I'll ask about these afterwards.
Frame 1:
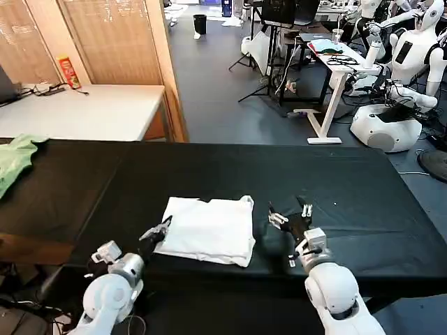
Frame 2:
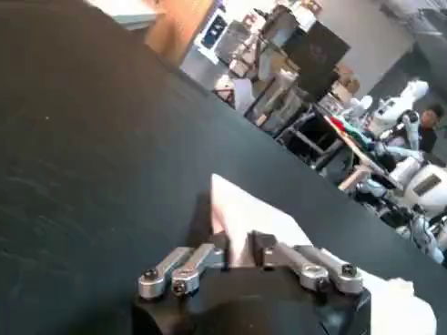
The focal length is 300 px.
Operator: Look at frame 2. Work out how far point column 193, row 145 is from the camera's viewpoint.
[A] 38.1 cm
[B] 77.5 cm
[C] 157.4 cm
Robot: [A]
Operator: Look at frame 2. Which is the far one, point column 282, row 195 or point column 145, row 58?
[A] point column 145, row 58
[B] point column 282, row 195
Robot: [A]
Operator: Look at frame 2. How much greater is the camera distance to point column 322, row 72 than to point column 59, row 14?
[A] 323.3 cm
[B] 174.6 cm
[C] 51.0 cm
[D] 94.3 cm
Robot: [B]
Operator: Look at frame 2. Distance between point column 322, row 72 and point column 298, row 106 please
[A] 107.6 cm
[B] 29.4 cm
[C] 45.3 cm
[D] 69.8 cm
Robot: [B]
